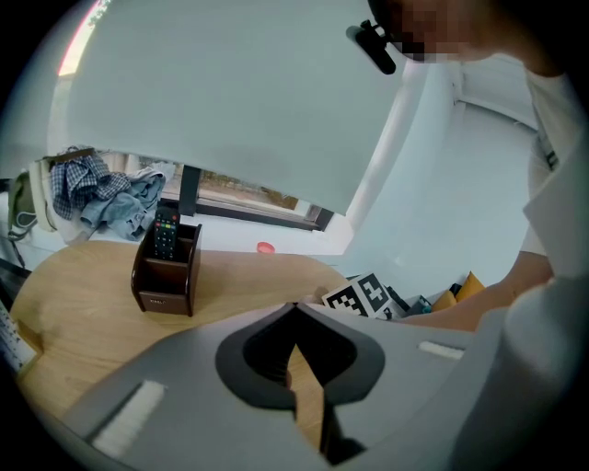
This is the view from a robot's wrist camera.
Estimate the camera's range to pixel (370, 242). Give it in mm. The camera is 1071 mm from pixel (370, 242).
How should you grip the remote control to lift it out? Gently by its sides, avoiding the buttons, then straight up.
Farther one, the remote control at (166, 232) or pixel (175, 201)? That would be pixel (175, 201).
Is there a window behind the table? Yes, there is a window behind the table, mostly covered by a blind.
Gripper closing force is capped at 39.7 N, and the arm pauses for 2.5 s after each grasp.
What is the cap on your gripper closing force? 39.7 N
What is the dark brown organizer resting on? The dark brown organizer is on the wooden table.
